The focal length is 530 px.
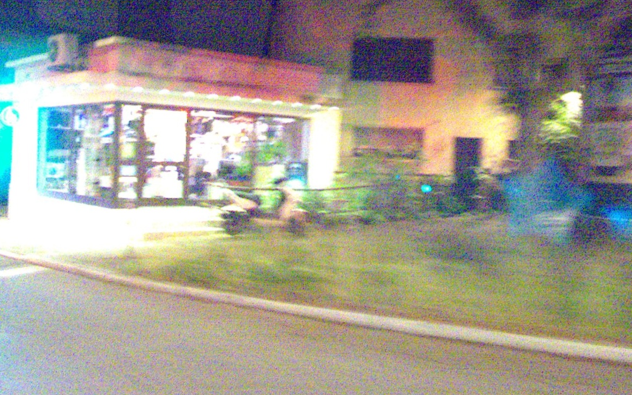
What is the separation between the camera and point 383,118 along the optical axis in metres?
15.4

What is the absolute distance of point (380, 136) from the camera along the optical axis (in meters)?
15.7

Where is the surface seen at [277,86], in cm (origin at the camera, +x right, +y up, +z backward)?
(-95, 264, -1287)

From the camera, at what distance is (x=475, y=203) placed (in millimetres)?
13740

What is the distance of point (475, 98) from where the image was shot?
51.7 feet

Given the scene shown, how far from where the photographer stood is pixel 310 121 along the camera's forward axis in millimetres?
13596

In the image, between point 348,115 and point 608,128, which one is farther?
point 348,115

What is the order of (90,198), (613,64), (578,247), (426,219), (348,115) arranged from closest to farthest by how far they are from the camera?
(578,247) → (613,64) → (90,198) → (426,219) → (348,115)

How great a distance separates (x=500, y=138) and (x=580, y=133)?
2.07 metres

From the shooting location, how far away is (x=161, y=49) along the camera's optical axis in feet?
35.5

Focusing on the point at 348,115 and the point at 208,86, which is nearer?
the point at 208,86

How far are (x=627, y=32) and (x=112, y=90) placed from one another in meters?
9.63

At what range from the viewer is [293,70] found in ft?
43.1

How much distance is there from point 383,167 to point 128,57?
7.86 metres

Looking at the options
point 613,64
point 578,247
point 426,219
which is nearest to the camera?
point 578,247

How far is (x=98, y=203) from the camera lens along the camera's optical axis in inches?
432

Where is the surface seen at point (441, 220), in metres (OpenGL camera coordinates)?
(2.83, -0.49, -12.68)

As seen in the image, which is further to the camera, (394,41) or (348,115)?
(394,41)

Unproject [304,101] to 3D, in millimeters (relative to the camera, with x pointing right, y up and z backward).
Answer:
(-265, 2115, -11963)

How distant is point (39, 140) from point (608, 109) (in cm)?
1262

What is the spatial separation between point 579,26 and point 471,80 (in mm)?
5498

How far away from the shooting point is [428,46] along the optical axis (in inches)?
717

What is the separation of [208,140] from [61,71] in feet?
17.8
